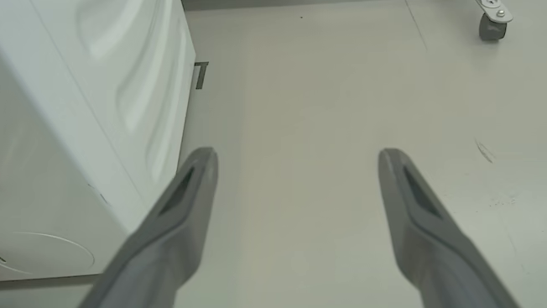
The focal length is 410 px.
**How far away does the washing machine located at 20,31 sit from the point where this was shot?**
The washing machine located at 20,31 sits about 268 millimetres away.

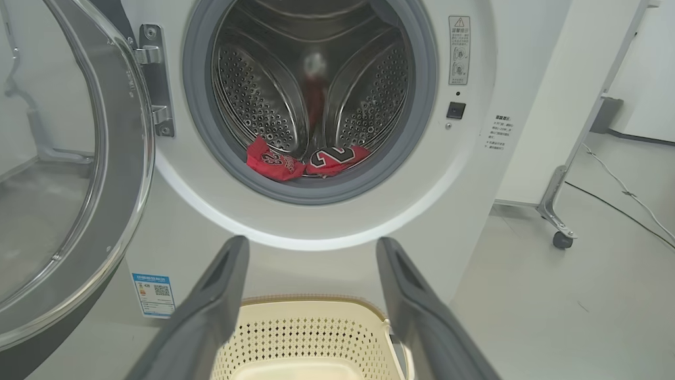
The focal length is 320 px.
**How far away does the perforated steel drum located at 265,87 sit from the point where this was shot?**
The perforated steel drum located at 265,87 sits about 492 millimetres away.

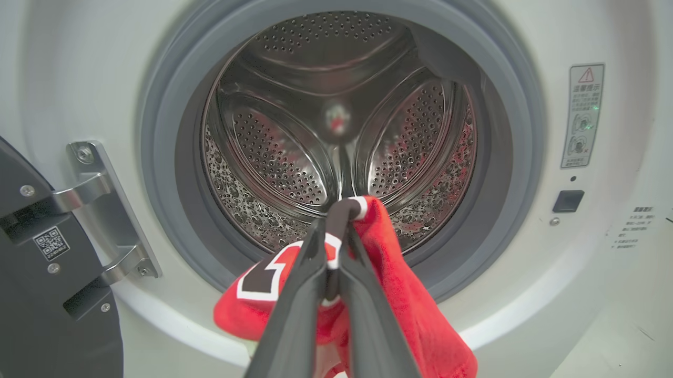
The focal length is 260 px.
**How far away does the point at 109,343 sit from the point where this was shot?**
The point at 109,343 sits about 206 millimetres away.

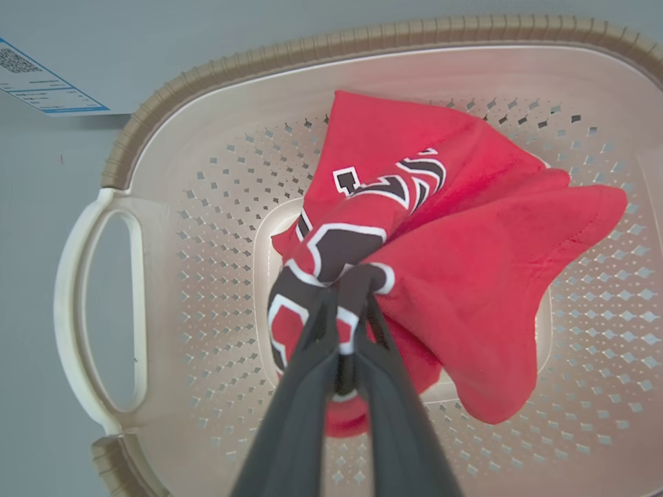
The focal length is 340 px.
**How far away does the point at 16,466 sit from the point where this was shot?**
The point at 16,466 sits about 241 millimetres away.

